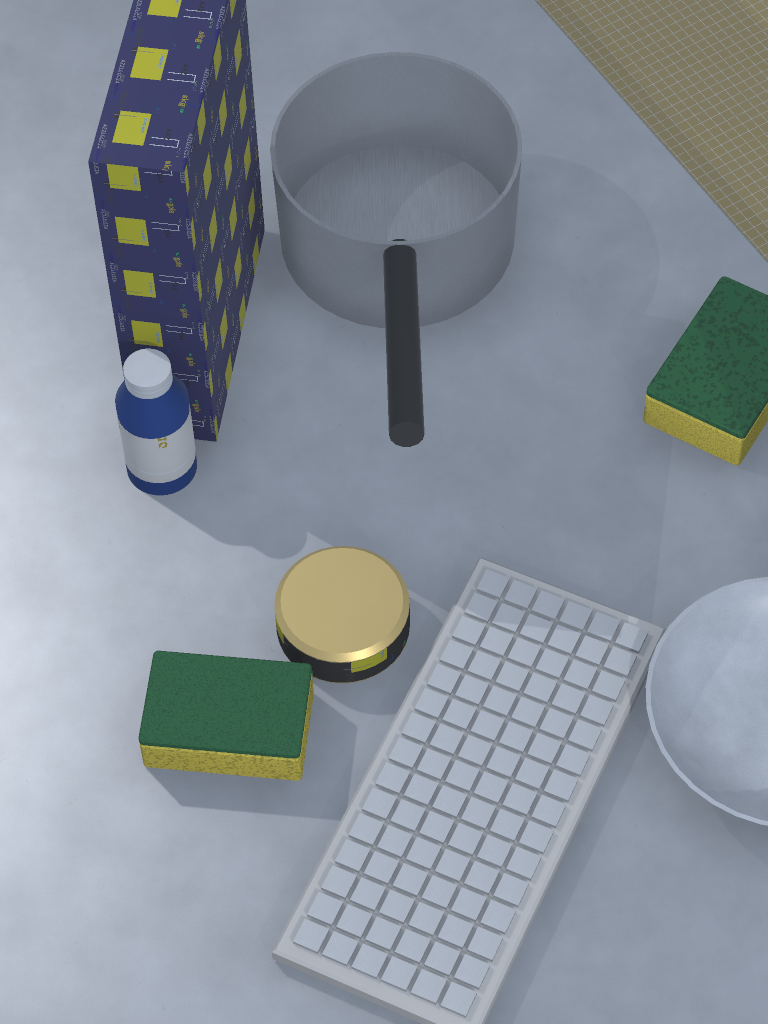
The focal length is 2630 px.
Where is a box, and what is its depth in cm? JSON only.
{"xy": [181, 192], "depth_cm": 153.8}
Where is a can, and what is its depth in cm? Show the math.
Pixel: (343, 613)
Opposite edges: (342, 546), (342, 682)
Span in the image = 682 - 546 = 136 px
Physical span ~ 8.8 cm
Distance = focal length * physical span / span in the image = 2630 * 8.8 / 136 = 170.2 cm
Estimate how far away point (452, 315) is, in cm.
180.7
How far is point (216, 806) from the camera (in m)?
1.608
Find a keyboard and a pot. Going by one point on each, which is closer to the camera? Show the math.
Keyboard: pixel (471, 799), depth ~ 159.0 cm
Pot: pixel (390, 183), depth ~ 186.9 cm
Compare the depths: 159.0 < 186.9
Closer: keyboard
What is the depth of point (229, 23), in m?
1.611
